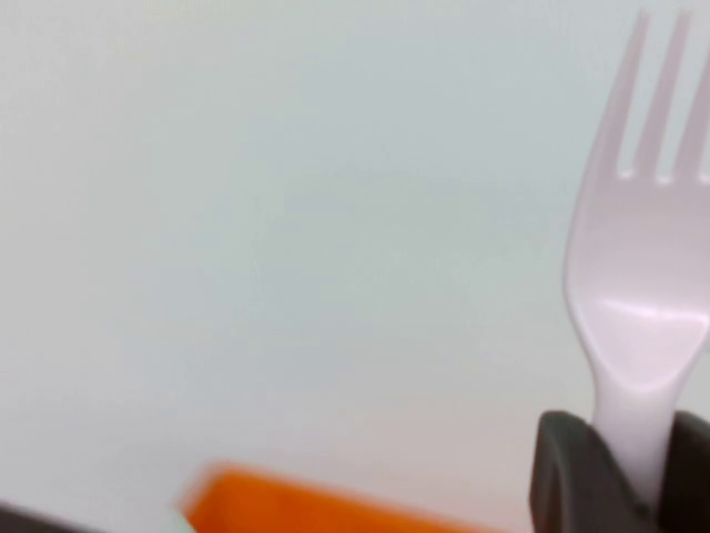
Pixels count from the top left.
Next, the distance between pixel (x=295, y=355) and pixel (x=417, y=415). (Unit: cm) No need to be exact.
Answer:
7
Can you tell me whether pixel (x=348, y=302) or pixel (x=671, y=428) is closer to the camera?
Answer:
pixel (x=671, y=428)
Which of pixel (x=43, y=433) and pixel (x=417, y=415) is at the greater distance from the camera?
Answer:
pixel (x=43, y=433)
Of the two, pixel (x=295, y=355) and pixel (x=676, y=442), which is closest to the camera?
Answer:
pixel (x=676, y=442)
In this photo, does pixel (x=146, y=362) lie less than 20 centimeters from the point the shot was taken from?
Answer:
nope
